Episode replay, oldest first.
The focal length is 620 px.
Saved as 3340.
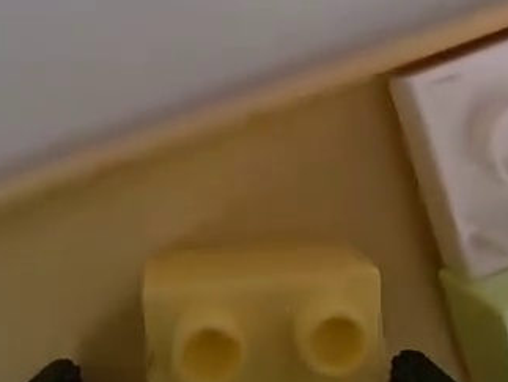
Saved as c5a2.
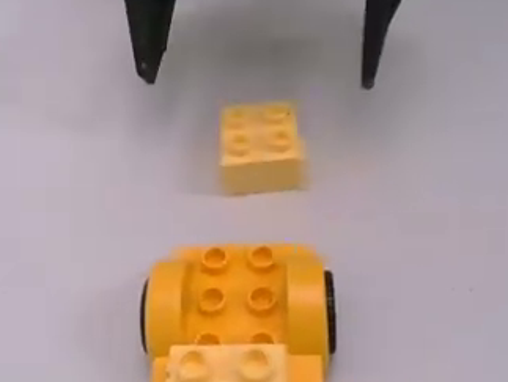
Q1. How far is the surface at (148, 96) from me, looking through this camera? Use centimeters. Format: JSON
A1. {"value_cm": 30.6}

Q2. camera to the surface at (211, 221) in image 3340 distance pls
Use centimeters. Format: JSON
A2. {"value_cm": 10.1}

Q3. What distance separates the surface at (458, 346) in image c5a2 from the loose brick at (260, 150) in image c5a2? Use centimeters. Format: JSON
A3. {"value_cm": 10.3}

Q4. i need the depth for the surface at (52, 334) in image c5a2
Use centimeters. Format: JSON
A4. {"value_cm": 22.0}

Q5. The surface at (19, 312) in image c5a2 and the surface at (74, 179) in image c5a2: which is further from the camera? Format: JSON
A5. {"value": "surface at (74, 179) in image c5a2"}

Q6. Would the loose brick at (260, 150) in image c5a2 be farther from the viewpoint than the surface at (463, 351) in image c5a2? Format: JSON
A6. {"value": true}

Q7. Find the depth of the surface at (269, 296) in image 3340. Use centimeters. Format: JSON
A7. {"value_cm": 8.6}

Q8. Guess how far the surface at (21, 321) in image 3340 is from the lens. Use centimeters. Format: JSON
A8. {"value_cm": 9.9}

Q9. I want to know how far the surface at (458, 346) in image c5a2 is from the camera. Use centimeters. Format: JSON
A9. {"value_cm": 20.5}

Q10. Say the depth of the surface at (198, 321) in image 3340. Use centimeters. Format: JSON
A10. {"value_cm": 8.4}

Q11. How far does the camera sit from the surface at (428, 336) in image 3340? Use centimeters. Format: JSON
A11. {"value_cm": 11.0}

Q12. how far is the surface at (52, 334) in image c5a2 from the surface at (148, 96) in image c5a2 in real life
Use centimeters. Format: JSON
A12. {"value_cm": 13.2}

